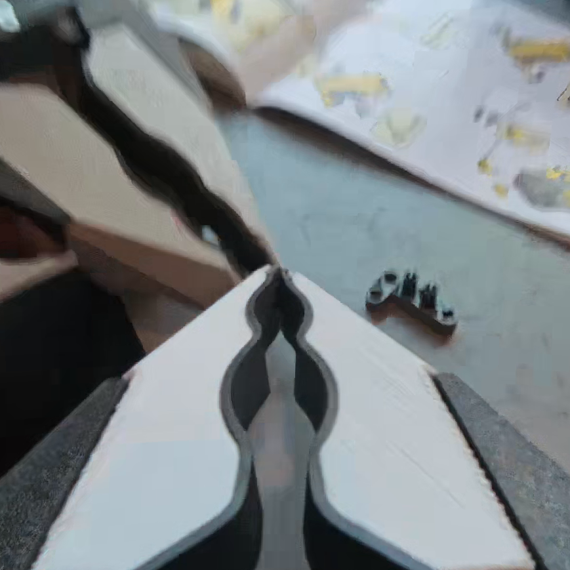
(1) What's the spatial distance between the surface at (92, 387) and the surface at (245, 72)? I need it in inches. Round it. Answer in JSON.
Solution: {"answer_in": 8}
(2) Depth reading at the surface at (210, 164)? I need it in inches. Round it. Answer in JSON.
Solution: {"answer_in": 7}
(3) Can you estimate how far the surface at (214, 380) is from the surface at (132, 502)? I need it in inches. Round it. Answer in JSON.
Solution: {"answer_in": 1}
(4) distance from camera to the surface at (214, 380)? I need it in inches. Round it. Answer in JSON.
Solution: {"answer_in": 4}
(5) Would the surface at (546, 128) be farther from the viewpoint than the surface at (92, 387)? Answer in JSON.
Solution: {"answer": false}
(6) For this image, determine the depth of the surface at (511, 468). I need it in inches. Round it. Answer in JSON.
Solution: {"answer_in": 3}
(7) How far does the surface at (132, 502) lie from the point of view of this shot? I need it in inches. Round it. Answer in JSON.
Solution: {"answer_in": 3}
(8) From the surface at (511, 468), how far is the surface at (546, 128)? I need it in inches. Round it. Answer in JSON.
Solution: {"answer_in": 8}
